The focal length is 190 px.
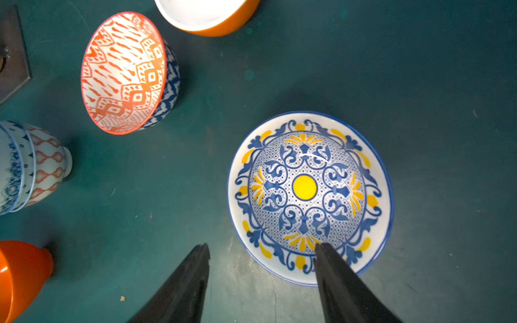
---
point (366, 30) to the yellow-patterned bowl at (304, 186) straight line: 15.4 centimeters
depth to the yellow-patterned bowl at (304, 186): 18.7 centimeters
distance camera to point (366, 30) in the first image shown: 17.9 centimeters
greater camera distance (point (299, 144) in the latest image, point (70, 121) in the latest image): Point (70, 121) in the latest image
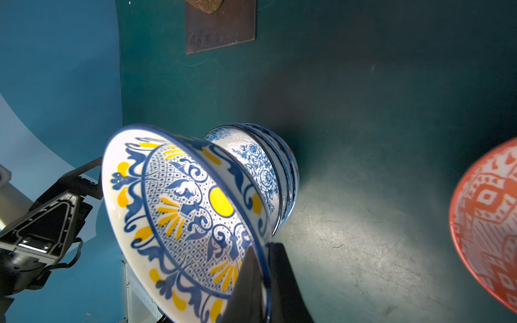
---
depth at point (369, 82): 18.7 centimeters
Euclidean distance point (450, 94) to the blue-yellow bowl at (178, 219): 24.4 centimeters
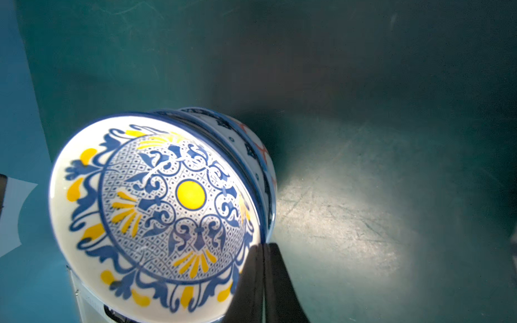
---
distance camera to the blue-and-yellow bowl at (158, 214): 14.6 centimeters
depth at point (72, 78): 28.1 centimeters
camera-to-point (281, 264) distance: 8.0 centimeters
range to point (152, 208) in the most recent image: 14.4 centimeters
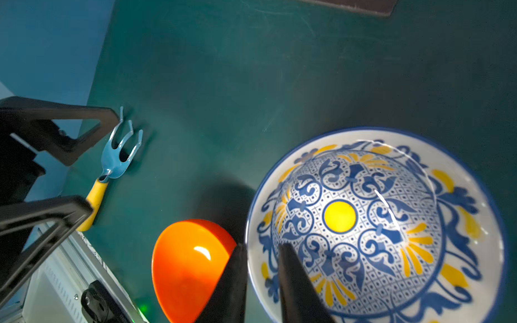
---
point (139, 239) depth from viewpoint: 31.3 centimeters
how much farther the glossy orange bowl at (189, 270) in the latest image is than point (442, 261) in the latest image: 13.1 centimeters
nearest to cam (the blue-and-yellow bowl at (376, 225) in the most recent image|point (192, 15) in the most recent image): The blue-and-yellow bowl at (376, 225) in the most recent image
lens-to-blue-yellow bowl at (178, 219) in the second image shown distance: 14.6 centimeters
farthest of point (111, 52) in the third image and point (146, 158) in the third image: Point (111, 52) in the third image
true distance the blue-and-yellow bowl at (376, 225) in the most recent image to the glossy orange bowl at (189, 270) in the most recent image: 21.6 centimeters
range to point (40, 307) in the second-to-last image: 48.5 centimeters
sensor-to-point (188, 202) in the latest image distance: 27.0 centimeters
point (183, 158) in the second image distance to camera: 13.2 centimeters
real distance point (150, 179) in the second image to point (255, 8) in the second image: 23.5 centimeters
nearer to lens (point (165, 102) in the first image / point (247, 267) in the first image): Point (165, 102) in the first image
